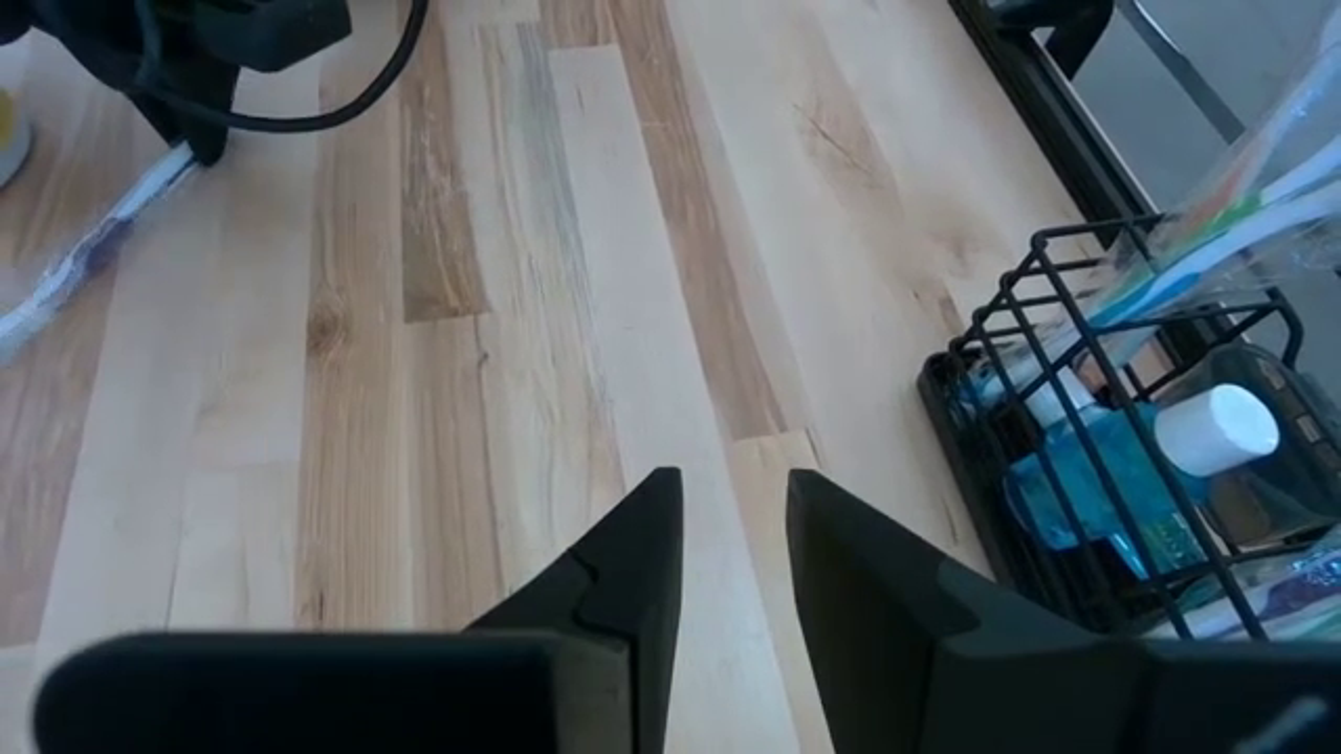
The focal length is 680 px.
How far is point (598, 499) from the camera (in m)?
0.281
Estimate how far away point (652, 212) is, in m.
0.354
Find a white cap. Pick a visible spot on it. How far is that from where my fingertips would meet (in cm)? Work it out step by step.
Where the fingertips would meet: at (737, 494), depth ≈ 10.9 cm
White cap: at (1218, 430), depth ≈ 19.6 cm
Ahead = object depth − fingertip depth = 19.6 − 10.9 = 8.7 cm
Right of the fingertips ≈ 14.9 cm
Down from the fingertips ≈ -0.4 cm
Straight-line distance = √(ahead² + right² + down²) = √(8.7² + 14.9² + (-0.4)²) = 17.3 cm
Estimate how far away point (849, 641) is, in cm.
7.8
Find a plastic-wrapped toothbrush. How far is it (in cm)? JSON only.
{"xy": [95, 250], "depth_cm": 32.4}
